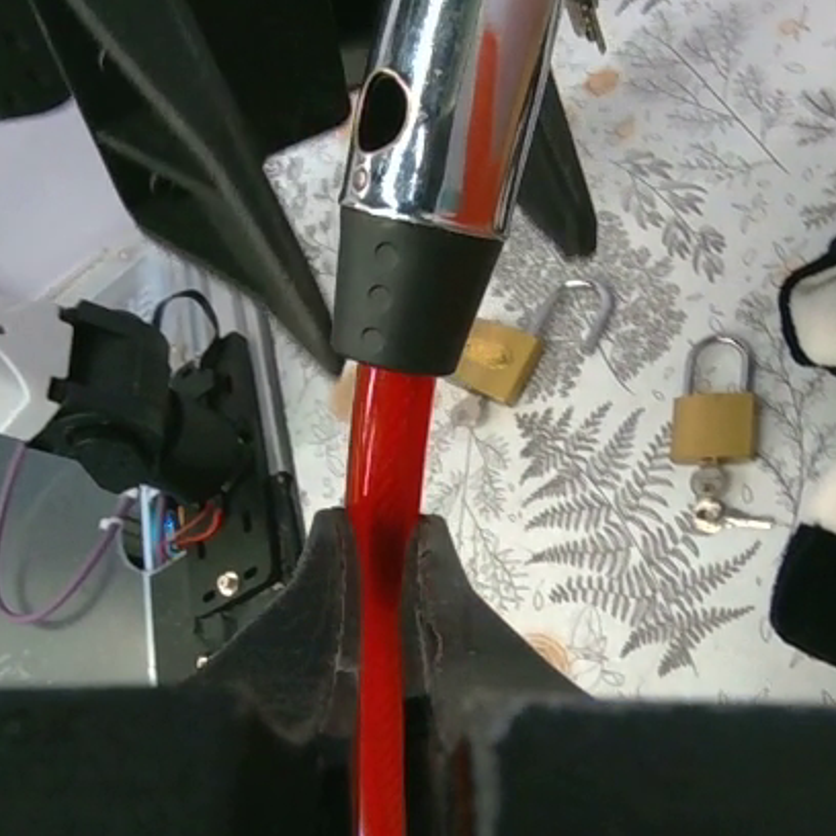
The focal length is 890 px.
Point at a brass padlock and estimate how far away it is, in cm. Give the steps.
Pixel: (714, 414)
Opposite edges: (679, 399), (755, 399)
Size in pixels = 755 - 679 = 76 px
Physical size ≈ 3.3 cm
Distance = focal length * physical size / size in pixels = 890 * 3.3 / 76 = 38.6 cm
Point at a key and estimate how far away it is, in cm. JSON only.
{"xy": [714, 517], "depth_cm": 39.5}
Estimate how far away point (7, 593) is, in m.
0.692
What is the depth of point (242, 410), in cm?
59.1
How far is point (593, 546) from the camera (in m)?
0.424
